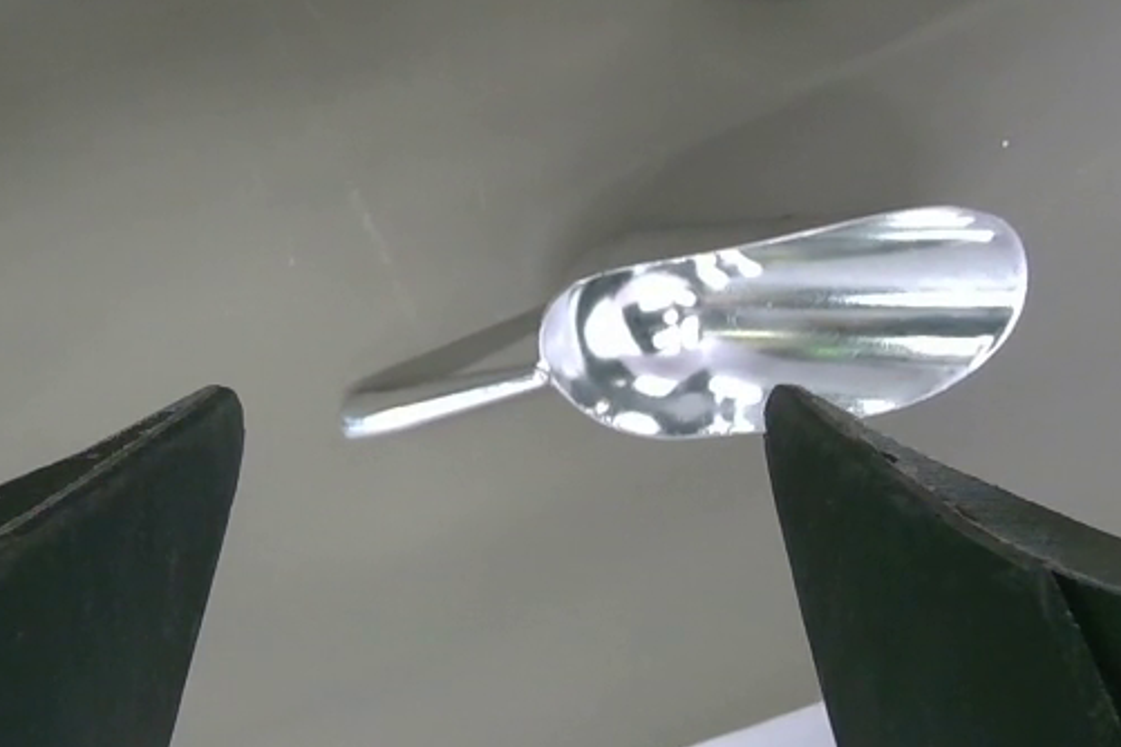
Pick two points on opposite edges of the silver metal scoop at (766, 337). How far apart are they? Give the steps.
Actual size ≈ 18.2 cm
Edges: (344, 424), (1026, 284)
Apparent size = √((1026 - 344)² + (424 - 284)²) = 696 px
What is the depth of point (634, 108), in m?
0.237
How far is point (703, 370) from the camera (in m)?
0.230
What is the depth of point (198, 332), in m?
0.254
